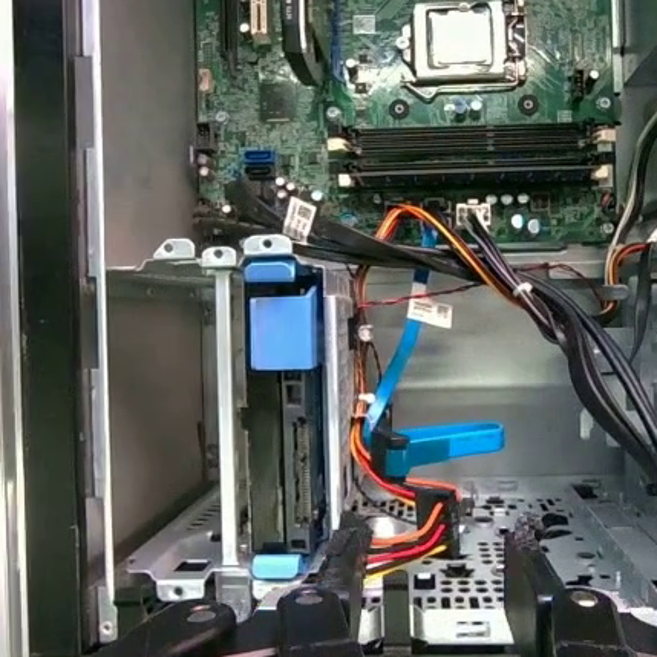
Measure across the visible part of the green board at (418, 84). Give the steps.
True size: about 24.0 cm
Opposite edges: (199, 91), (611, 79)
Size in the image = sqrt((611 - 199)^2 + (91 - 79)^2) = 412 px
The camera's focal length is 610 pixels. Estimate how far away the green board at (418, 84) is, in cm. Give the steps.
Distance from the camera = focal length * true size / size in the image = 610 * 24.0 / 412 = 35.5 cm
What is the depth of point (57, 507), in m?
0.202
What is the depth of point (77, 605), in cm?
20.3
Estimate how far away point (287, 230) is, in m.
0.291
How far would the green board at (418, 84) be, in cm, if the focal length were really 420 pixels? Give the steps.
Distance from the camera = focal length * true size / size in the image = 420 * 24.0 / 412 = 24.5 cm
